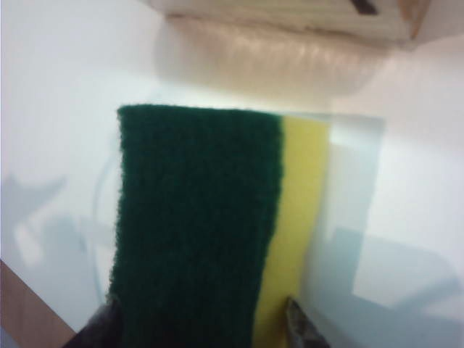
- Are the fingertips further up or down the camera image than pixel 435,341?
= Up.
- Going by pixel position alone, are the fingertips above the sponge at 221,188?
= No.
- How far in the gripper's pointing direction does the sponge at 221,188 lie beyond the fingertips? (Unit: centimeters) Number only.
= 2.0
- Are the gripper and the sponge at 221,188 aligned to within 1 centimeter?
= No.
